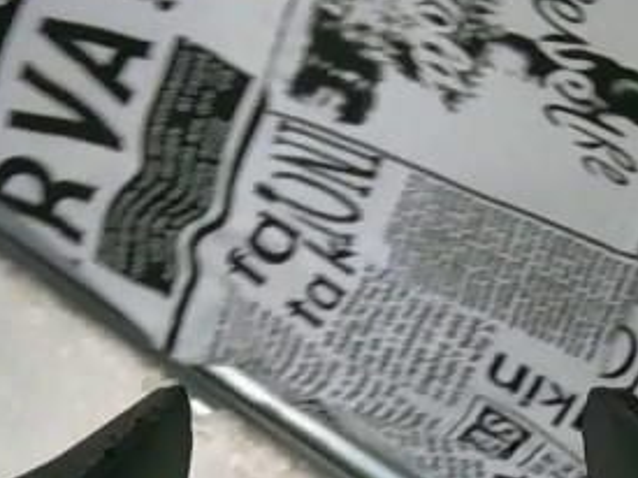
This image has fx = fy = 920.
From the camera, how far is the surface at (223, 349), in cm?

35.3 centimetres.

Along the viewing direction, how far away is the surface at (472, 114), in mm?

310 millimetres.

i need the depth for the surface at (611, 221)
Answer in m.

0.290 metres.

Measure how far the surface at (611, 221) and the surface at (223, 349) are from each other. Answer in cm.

15.3 centimetres.

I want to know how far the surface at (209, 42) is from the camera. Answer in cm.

35.5 centimetres.

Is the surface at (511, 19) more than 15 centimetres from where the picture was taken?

Yes.

